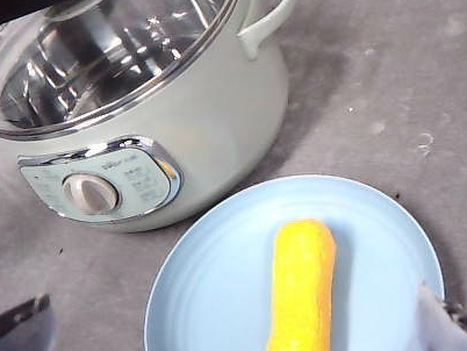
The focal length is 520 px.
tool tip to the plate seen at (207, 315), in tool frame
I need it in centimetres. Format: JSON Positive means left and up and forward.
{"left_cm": 2.2, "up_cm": -13.6, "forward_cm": 20.8}
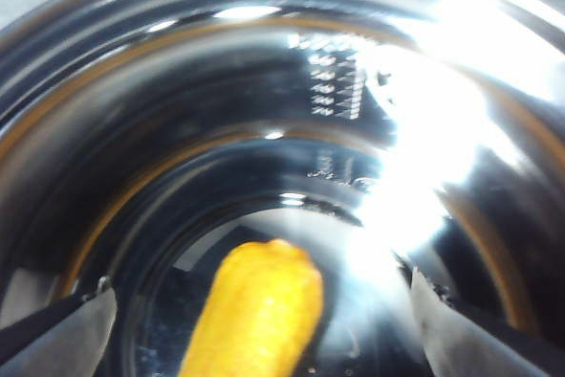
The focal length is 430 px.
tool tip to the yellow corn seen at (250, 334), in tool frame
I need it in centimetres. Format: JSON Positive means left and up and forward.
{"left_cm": 0.5, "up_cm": -1.8, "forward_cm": 0.2}
